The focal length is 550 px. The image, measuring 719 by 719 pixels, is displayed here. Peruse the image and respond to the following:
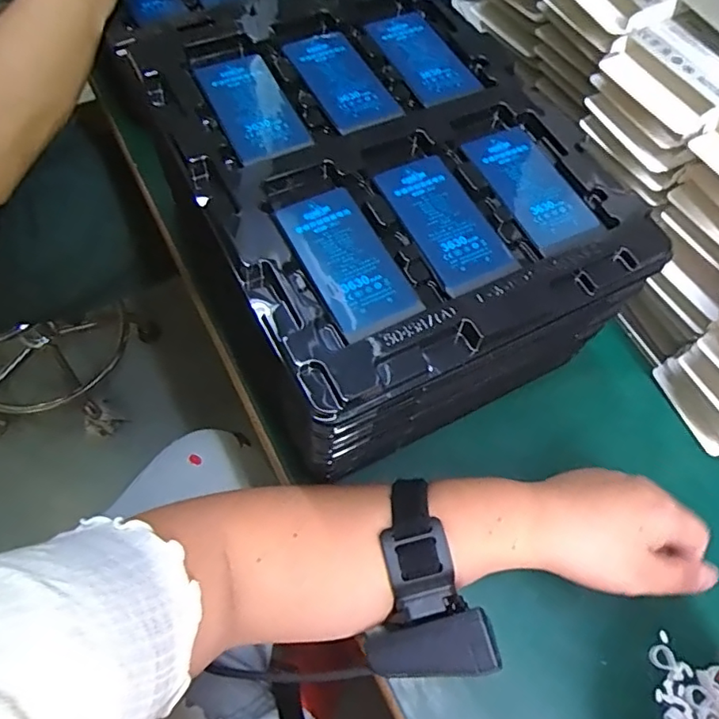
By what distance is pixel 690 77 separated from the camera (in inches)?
13.17

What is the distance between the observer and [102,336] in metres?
1.107

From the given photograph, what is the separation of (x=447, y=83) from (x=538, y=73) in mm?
145

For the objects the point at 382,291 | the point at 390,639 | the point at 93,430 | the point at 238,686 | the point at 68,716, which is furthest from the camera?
the point at 93,430

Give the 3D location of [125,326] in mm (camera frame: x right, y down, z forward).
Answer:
(-477, -67, 1125)

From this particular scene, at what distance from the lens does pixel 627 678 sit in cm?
34.1

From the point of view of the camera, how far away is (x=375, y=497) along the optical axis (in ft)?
1.067

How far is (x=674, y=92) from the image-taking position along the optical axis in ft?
1.113

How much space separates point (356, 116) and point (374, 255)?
0.333 feet

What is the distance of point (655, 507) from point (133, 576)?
0.913 ft

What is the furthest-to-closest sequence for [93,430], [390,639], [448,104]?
[93,430]
[448,104]
[390,639]

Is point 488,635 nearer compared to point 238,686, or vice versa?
point 488,635

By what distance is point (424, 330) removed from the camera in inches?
10.36

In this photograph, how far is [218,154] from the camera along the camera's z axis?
0.304 metres

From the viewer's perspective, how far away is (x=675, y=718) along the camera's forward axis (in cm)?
32.9

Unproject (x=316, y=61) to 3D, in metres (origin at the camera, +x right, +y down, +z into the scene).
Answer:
(-0.027, -0.189, 0.349)

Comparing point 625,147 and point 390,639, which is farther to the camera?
point 625,147

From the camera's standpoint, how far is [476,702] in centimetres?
33.0

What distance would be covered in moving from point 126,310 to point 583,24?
0.974 m

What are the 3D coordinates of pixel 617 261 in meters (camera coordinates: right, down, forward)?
(0.138, -0.052, 0.294)

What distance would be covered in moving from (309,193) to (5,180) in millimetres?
277

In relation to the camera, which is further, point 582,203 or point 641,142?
point 641,142

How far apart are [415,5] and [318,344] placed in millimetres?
284
